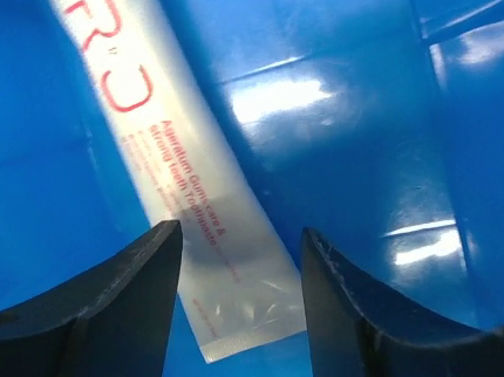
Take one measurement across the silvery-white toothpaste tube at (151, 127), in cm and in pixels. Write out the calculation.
Real size ≈ 3.0 cm
Edges: (117, 142), (206, 104)
Apparent size = √((206 − 117)² + (142 − 104)²) = 97 px
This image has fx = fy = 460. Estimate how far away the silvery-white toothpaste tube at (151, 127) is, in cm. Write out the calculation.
Depth = focal length × real size / apparent size = 460 × 3.0 / 97 = 14.2 cm
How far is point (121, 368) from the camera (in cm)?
8.6
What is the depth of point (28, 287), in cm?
13.7
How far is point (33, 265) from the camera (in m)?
0.139
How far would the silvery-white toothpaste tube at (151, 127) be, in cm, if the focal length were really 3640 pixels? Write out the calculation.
Depth = focal length × real size / apparent size = 3640 × 3.0 / 97 = 112.6 cm
